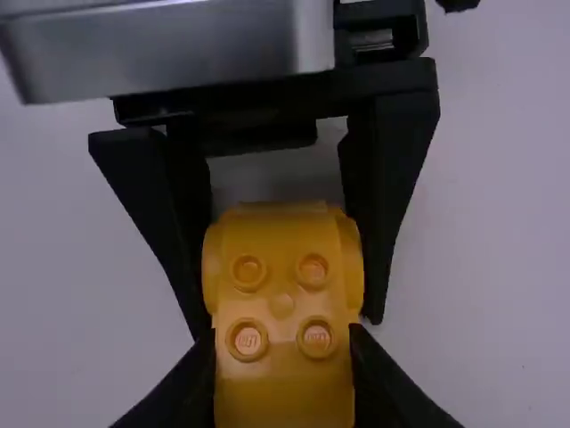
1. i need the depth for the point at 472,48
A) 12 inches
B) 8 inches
B)
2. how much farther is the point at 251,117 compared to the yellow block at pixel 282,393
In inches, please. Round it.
1 inch.
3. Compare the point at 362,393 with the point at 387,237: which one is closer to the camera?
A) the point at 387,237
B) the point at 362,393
B)
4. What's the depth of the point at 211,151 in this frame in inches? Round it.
5 inches.
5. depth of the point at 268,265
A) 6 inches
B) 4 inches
B)
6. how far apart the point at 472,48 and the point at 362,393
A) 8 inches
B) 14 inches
A)
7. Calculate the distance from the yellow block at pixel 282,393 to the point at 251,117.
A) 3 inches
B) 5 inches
A)
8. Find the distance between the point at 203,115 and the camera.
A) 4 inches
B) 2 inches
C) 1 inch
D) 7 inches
A)
